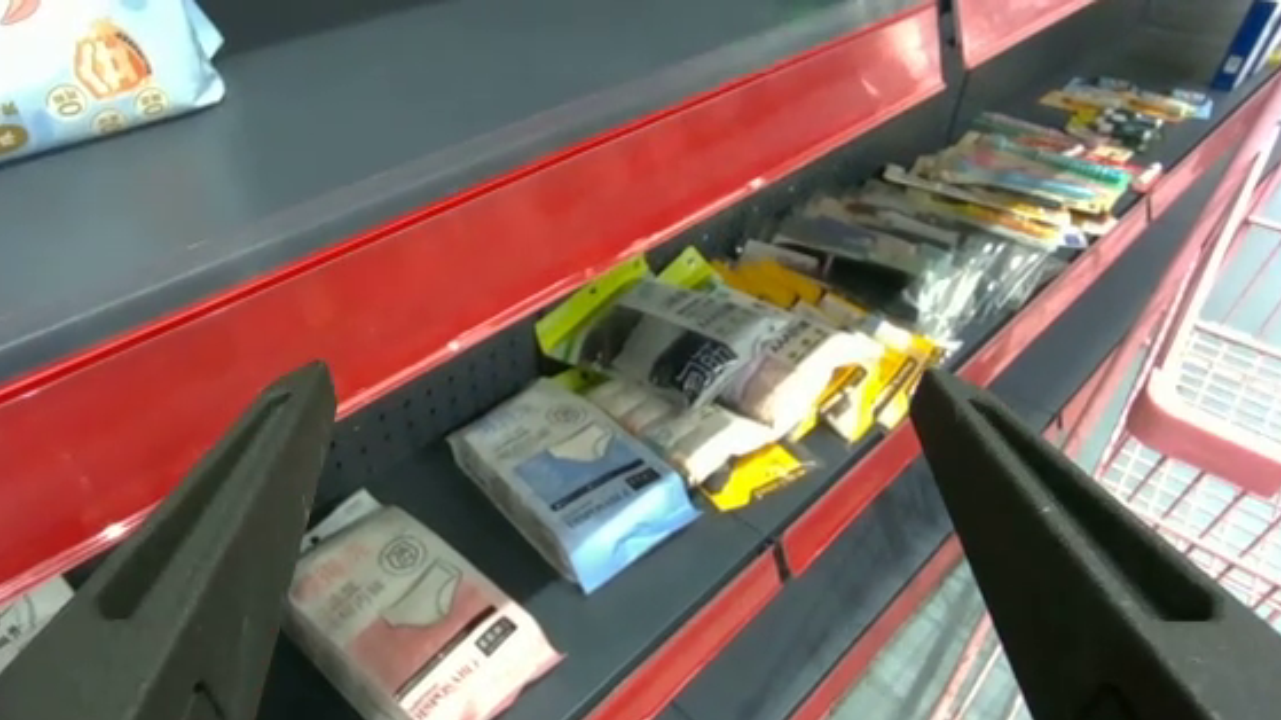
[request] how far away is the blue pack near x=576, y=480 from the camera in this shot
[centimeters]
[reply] That's 61.8 cm.
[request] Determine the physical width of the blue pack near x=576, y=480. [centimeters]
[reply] It's about 12.3 cm across.
